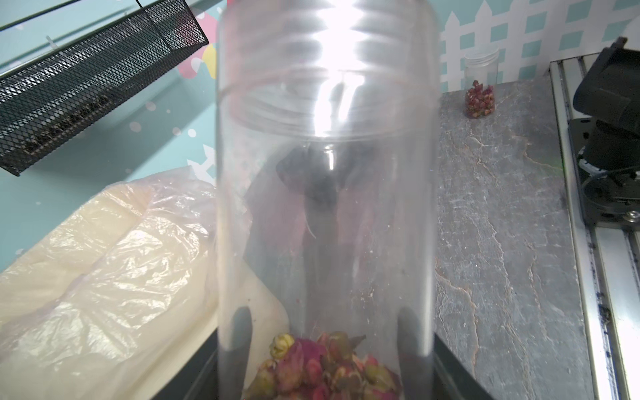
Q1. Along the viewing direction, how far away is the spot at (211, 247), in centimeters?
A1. 19.4 centimetres

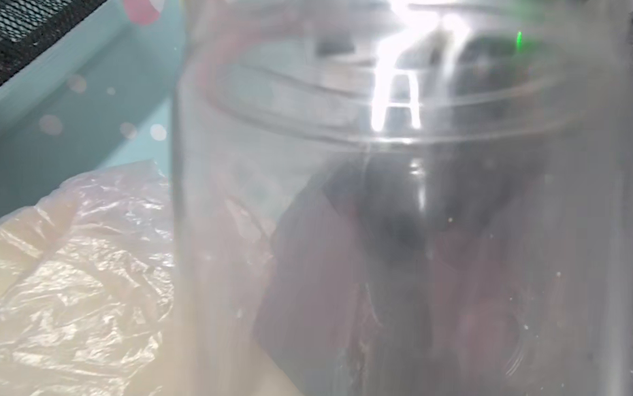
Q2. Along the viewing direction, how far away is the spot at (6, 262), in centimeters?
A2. 35.2 centimetres

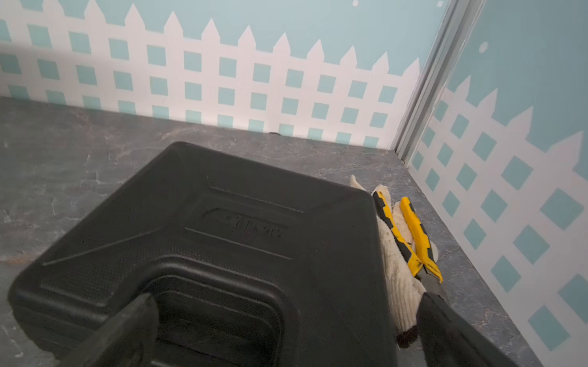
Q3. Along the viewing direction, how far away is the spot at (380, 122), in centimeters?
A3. 53.4 centimetres

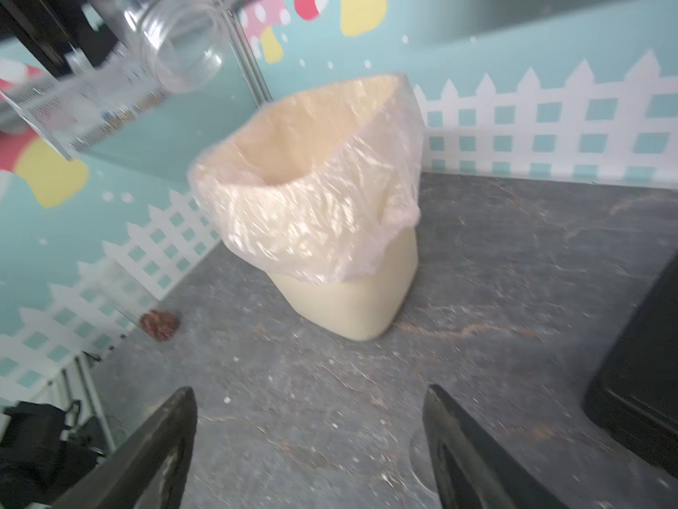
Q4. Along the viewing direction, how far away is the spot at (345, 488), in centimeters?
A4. 30.9 centimetres

